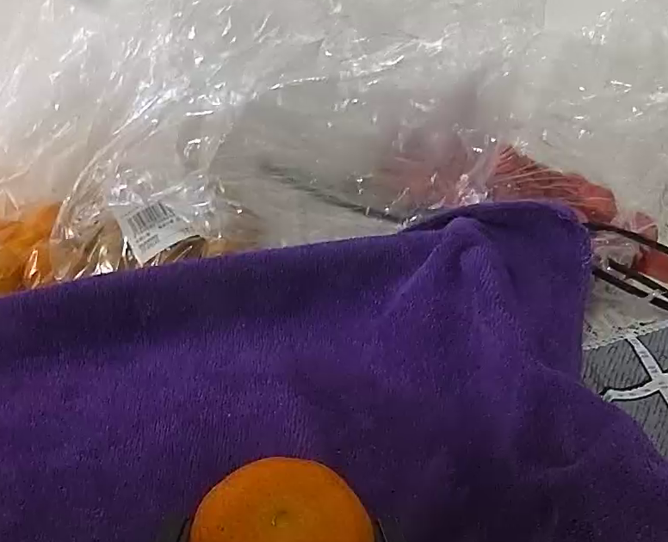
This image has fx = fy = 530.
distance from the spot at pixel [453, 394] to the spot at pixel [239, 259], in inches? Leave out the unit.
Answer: 3.8
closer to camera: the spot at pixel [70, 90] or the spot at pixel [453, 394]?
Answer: spot at pixel [453, 394]
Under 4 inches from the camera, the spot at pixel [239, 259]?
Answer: no
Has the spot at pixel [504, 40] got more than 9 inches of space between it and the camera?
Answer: no
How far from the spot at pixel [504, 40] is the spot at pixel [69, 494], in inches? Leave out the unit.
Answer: 9.1
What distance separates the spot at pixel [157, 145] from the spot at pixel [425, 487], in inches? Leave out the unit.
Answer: 7.5
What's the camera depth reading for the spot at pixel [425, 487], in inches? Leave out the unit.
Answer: 5.7
